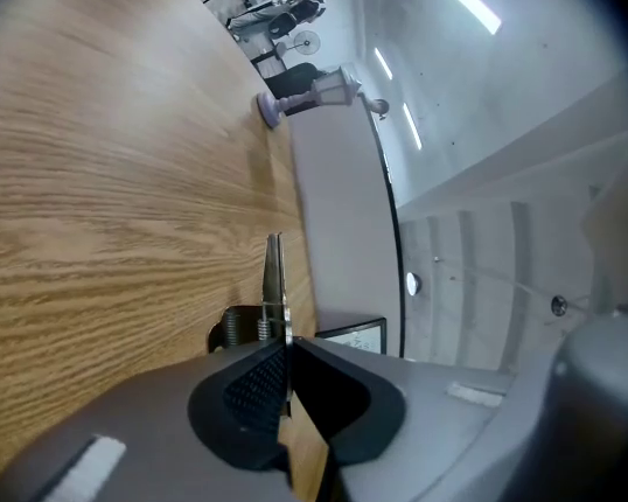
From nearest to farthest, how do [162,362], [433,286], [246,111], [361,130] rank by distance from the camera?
[162,362] < [246,111] < [361,130] < [433,286]

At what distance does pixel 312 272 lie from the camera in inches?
19.87

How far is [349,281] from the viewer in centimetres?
49.0

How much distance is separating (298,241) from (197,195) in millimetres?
291

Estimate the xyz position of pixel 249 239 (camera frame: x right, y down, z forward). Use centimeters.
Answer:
(-7.8, -1.4, 20.4)

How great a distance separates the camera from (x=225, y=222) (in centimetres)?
16.3

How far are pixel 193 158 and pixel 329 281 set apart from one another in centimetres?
44.0

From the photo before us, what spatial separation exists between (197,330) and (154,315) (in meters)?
0.039

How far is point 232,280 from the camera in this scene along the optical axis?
16.2 cm

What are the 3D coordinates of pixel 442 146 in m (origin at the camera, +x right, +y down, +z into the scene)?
(2.997, -2.358, 3.283)

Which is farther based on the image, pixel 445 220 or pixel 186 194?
pixel 445 220

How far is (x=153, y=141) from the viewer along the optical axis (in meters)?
0.083

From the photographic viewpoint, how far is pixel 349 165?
466 mm

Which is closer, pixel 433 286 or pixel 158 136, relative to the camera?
pixel 158 136

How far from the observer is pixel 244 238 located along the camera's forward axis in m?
0.194

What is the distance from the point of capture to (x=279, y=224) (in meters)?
0.309

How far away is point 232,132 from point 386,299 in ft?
1.688

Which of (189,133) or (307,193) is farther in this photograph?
(307,193)

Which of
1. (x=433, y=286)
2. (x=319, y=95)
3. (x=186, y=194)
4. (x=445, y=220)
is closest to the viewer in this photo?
(x=186, y=194)

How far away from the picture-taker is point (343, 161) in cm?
46.7

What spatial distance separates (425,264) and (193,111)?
632.8 cm

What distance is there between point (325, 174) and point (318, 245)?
204 millimetres

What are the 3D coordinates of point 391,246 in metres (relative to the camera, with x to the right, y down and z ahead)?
(0.212, -0.011, 0.466)
